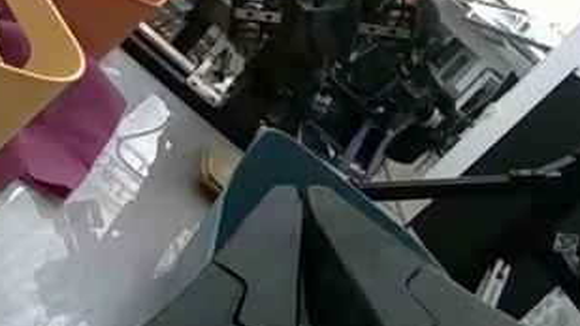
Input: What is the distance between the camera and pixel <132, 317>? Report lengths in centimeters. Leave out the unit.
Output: 37.3
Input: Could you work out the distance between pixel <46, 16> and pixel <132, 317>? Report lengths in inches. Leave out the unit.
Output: 7.3
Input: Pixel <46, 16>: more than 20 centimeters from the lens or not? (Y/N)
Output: Y
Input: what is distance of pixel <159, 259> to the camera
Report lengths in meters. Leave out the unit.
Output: 0.444
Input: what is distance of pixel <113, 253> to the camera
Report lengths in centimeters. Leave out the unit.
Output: 40.9
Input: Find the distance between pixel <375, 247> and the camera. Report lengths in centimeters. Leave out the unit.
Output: 8.2
